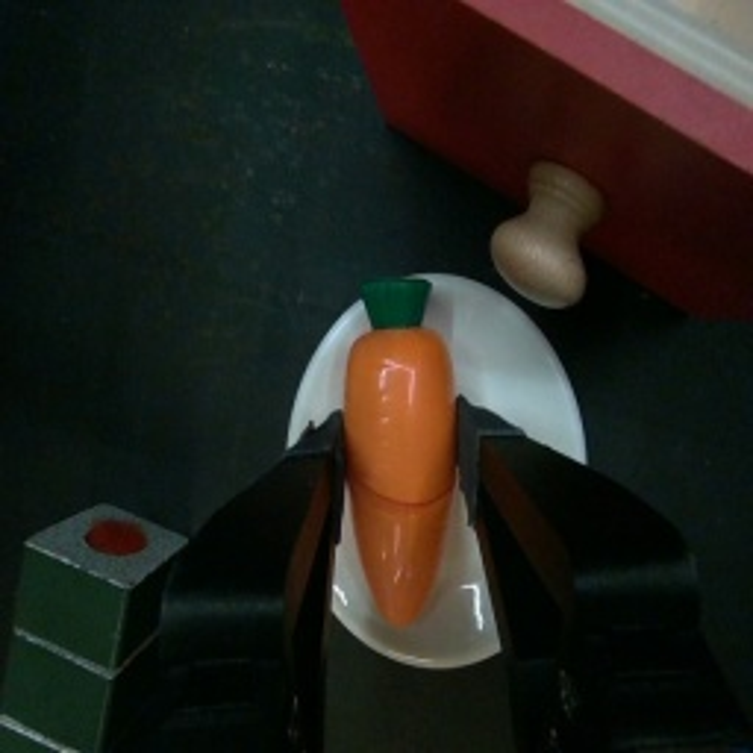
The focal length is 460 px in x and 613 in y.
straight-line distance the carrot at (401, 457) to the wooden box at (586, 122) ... 0.074 m
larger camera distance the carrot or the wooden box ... the carrot
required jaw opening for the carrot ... 0.030 m
